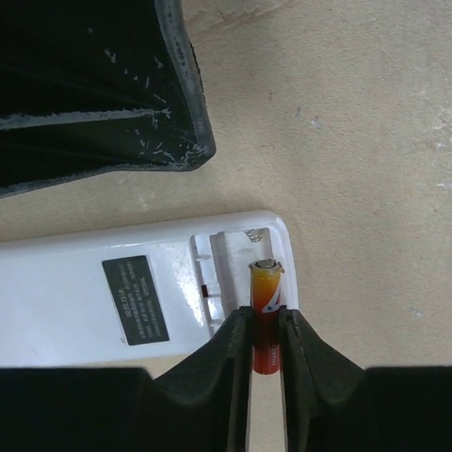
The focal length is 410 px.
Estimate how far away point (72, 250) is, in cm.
14.8
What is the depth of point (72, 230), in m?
0.165
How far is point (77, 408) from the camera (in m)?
0.032
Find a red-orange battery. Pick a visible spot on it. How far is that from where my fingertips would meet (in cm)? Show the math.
Where the fingertips would meet: at (267, 304), depth ≈ 14.8 cm
Red-orange battery: at (266, 268), depth ≈ 13.6 cm
Ahead = object depth - fingertip depth = 13.6 - 14.8 = -1.2 cm
Right of the fingertips ≈ 0.0 cm
Down from the fingertips ≈ -1.4 cm
Straight-line distance = √(ahead² + right² + down²) = √((-1.2)² + 0.0² + (-1.4)²) = 1.8 cm
